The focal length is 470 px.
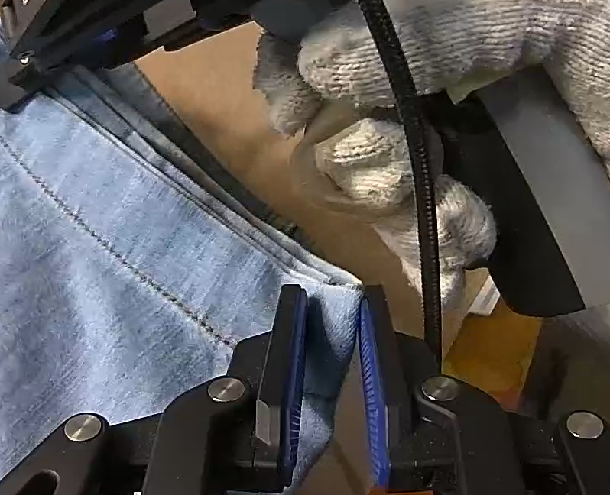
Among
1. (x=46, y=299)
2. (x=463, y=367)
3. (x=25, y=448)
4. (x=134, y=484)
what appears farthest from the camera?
(x=463, y=367)

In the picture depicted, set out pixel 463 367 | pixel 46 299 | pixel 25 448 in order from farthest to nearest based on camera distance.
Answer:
1. pixel 463 367
2. pixel 46 299
3. pixel 25 448

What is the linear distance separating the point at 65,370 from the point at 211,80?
8.14 inches

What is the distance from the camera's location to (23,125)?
14.9cm

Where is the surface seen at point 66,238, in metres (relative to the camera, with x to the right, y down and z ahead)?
(-0.075, -0.001, 0.134)

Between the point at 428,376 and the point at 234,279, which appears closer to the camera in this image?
the point at 428,376

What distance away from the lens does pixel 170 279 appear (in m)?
0.13

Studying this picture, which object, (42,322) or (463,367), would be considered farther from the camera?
(463,367)

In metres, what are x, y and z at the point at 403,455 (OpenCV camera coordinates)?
(0.016, 0.035, 0.071)

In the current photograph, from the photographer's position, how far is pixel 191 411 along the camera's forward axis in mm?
77

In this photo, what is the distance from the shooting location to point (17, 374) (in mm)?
110

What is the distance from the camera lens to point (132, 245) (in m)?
0.14

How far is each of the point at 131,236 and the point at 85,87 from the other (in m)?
0.07

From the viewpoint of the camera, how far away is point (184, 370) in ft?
0.41

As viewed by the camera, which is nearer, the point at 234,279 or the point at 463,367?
the point at 234,279

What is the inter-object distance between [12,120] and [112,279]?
0.08 metres

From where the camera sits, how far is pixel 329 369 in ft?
0.39

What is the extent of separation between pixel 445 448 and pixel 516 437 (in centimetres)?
1.3

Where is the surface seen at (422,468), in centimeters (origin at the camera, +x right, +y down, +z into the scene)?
(1.9, 3.7, 7.0)

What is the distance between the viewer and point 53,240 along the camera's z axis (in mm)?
133

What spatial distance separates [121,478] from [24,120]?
0.458 feet

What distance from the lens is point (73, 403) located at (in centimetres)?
11.2
